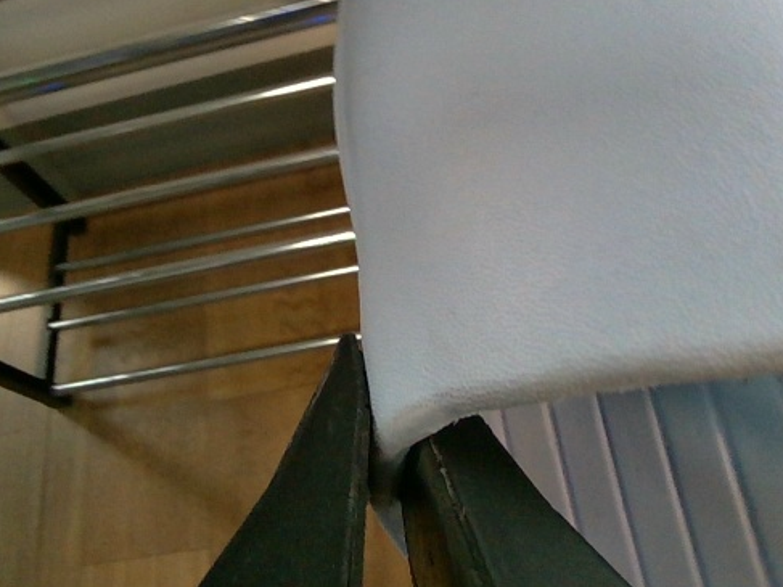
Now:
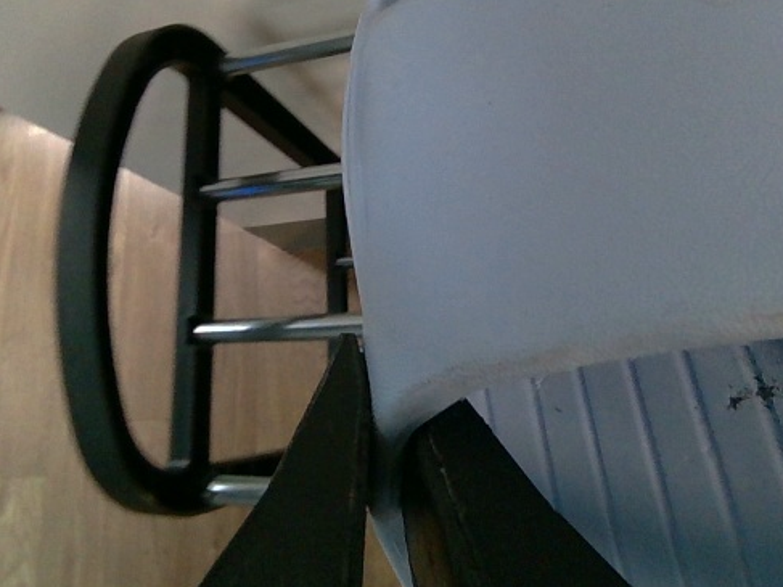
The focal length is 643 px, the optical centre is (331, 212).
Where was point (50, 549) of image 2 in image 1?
out of view
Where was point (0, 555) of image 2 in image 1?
out of view
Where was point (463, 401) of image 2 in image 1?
on the gripper
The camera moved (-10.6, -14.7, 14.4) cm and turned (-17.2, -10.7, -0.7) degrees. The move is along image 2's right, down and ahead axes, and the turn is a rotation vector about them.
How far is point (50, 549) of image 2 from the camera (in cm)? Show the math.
In image 1: out of view, so can't triangulate
Estimated depth ≈ 85.6 cm
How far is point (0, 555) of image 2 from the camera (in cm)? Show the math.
In image 1: out of view, so can't triangulate
Estimated depth ≈ 87.9 cm
